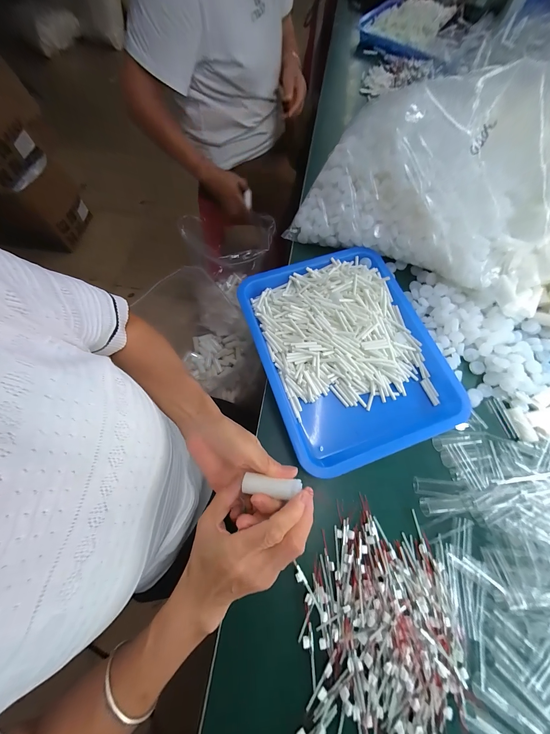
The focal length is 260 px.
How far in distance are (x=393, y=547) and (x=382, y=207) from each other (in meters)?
0.497

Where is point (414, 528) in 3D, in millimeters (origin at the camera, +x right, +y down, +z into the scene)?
(181, 209, 337)

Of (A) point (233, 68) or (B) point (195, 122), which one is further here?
(B) point (195, 122)

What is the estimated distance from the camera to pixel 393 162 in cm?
38.7

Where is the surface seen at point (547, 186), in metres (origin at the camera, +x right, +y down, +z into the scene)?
(0.380, -0.252, 0.363)

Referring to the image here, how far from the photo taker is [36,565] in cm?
18.1

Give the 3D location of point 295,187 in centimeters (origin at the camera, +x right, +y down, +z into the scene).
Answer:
(6.8, -60.9, 88.1)

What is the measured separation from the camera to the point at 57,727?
23.9cm

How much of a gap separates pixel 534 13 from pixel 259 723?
144.9 cm

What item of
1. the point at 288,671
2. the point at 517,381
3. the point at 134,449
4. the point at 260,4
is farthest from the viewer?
the point at 260,4

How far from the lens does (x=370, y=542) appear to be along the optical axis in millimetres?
329

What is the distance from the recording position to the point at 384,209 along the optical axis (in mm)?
423

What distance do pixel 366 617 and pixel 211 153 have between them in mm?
1056

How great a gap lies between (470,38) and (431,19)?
18.0 centimetres

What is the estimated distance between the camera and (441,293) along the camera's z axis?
1.449 ft

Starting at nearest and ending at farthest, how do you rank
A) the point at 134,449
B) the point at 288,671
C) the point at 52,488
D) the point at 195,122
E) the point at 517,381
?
the point at 52,488 < the point at 134,449 < the point at 288,671 < the point at 517,381 < the point at 195,122

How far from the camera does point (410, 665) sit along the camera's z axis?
0.277 m

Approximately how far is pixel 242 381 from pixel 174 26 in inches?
33.97

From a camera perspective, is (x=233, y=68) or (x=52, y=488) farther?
(x=233, y=68)

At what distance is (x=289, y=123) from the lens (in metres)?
0.724

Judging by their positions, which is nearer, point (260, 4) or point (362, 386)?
point (362, 386)

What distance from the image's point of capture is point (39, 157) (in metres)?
1.114

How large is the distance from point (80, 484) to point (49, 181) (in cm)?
178.3
